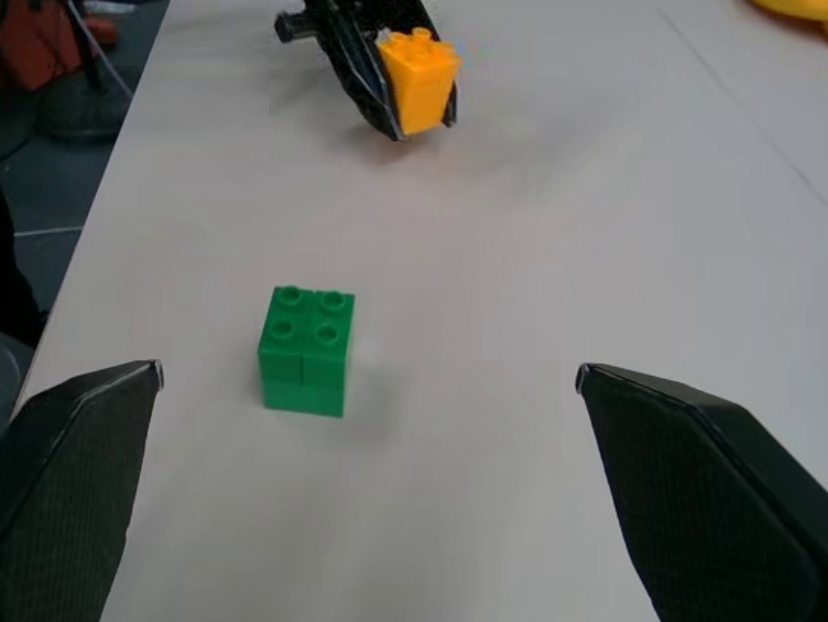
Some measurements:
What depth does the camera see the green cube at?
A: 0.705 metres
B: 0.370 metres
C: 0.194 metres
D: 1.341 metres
C

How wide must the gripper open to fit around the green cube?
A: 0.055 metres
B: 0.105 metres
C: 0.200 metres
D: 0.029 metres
D

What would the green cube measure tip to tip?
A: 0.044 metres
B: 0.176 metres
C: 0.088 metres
A

